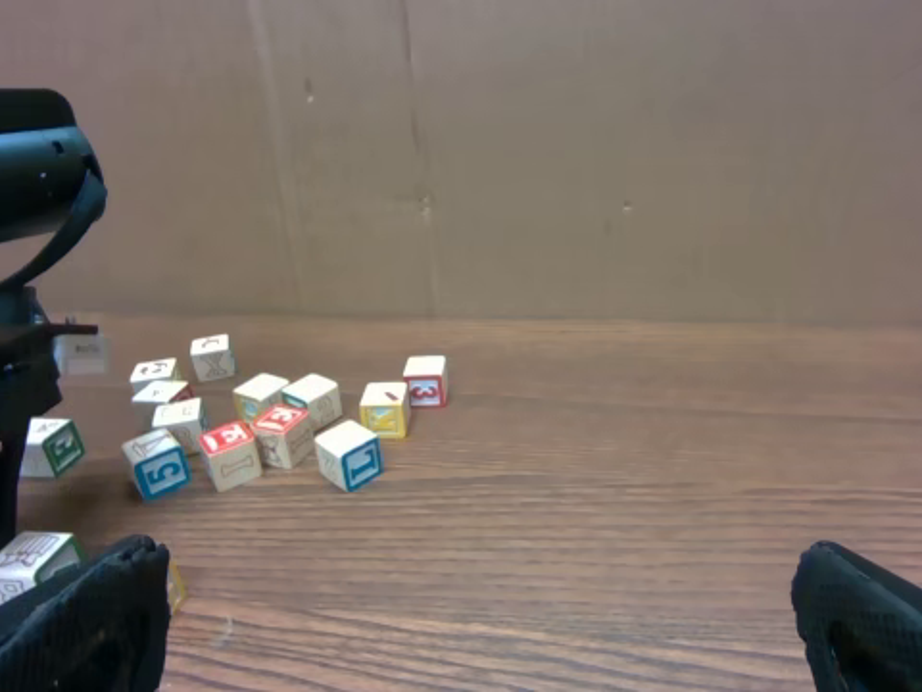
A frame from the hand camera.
Moving a pointer leftward across the image, is the A-lettered cube located at column 227, row 443 reached after the animal cube located at column 39, row 554? Answer in JSON. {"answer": "no"}
For someone standing across from the camera and looking straight back at it, is the animal cube located at column 39, row 554 to the left or right of the A-lettered cube located at column 227, row 443? Answer in JSON. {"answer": "right"}
Scanning the photo bottom row first and moving up, which gets encountered later, the animal cube located at column 39, row 554 or the A-lettered cube located at column 227, row 443? Answer in JSON. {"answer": "the A-lettered cube"}
